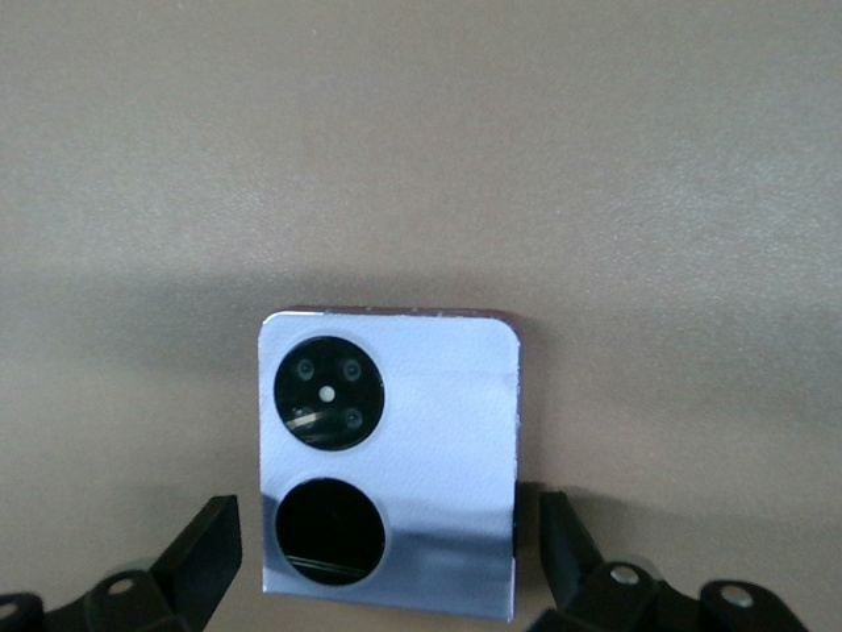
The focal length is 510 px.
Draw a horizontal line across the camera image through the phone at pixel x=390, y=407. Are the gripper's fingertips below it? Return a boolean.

True

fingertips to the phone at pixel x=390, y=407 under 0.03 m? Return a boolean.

False

